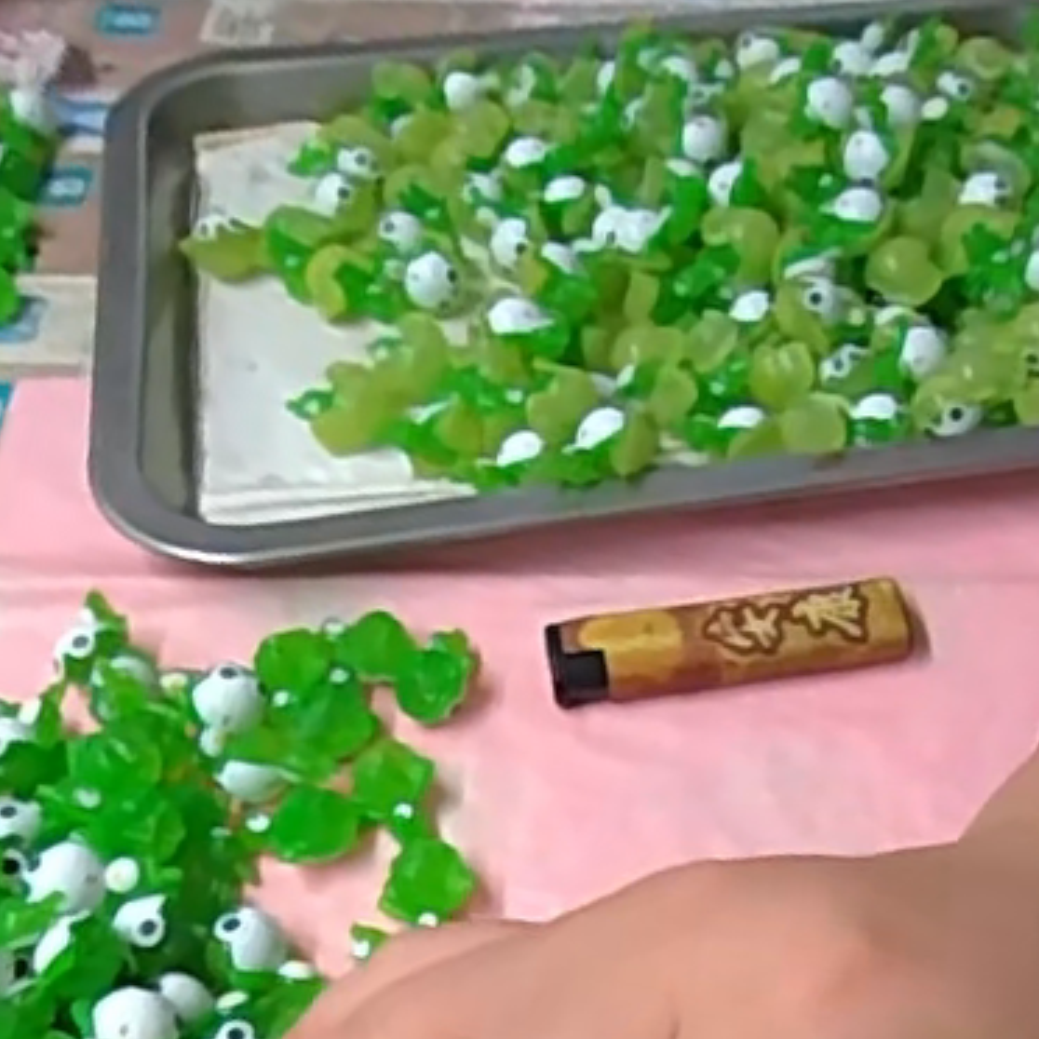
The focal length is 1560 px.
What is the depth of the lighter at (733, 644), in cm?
34.8
